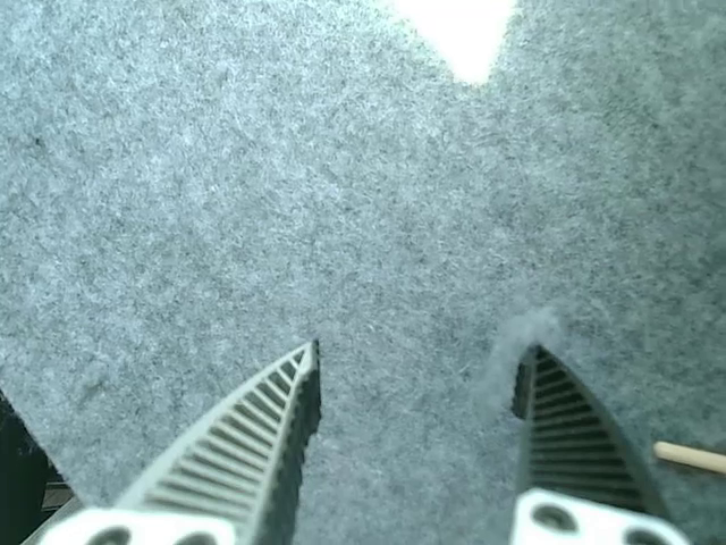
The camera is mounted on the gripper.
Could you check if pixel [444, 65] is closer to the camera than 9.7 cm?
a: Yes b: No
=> b
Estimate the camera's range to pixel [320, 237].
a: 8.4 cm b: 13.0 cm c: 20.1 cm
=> c
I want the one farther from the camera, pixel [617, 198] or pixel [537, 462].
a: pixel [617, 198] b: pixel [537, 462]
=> a
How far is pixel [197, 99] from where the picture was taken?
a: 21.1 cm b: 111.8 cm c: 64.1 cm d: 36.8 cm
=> a
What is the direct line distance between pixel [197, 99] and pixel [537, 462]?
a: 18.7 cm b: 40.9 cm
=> a
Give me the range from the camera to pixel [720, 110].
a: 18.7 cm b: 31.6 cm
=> a
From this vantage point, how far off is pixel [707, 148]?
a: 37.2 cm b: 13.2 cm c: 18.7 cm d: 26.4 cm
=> c
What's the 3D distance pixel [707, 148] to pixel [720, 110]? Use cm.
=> 1.5 cm
